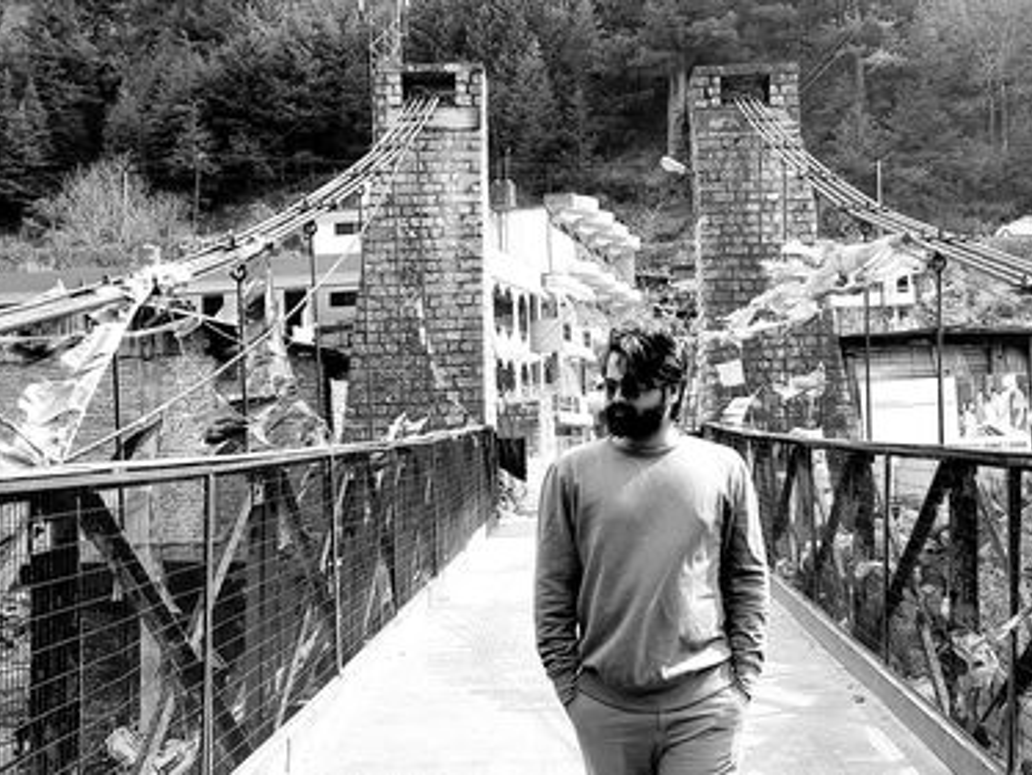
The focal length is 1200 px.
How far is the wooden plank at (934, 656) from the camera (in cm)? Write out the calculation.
Opposite edges: (918, 597), (946, 715)
Actual size ≈ 35.9 cm
Size in pixels = √((946 − 918)² + (715 − 597)²) = 121 px
Depth = focal length × actual size ÷ size in pixels = 1200 × 35.9 ÷ 121 = 356.0 cm
